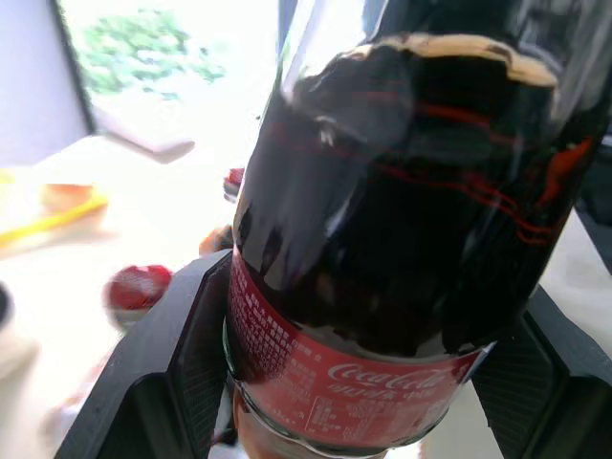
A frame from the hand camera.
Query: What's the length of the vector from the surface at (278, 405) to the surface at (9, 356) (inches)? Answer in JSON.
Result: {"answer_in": 11.3}
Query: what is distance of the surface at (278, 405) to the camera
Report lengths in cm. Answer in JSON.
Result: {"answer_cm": 6.7}
